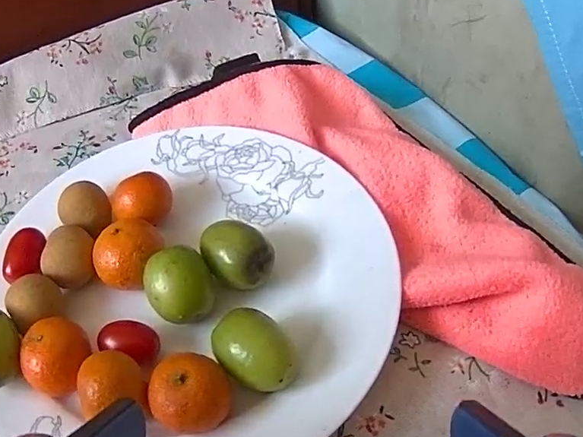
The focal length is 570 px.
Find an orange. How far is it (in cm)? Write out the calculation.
Location: (188, 386)
Opposite edges: (147, 393), (231, 393)
Span in pixels = 231 - 147 = 84 px
Physical span ≈ 3.1 cm
Depth = focal length * physical span / span in pixels = 570 * 3.1 / 84 = 21.0 cm
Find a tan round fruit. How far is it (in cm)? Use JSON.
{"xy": [66, 262], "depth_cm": 24.8}
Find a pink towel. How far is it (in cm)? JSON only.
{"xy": [484, 283], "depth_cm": 22.6}
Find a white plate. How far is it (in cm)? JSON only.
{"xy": [332, 289], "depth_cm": 24.6}
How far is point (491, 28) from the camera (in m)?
0.300
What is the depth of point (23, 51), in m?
0.376
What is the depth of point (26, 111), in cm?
36.4
